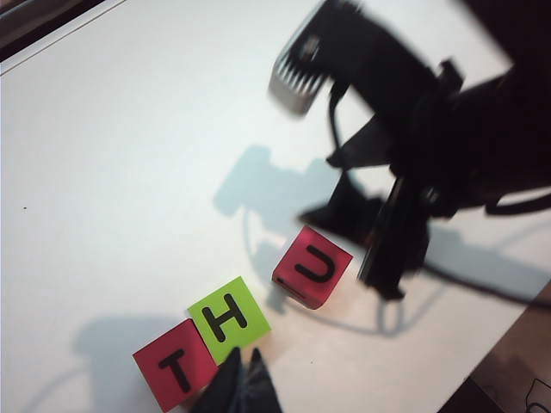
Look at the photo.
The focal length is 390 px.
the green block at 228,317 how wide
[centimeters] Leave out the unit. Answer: 5.0
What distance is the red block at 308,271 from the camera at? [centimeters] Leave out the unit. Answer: 32.7
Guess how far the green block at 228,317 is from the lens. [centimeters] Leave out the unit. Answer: 31.9
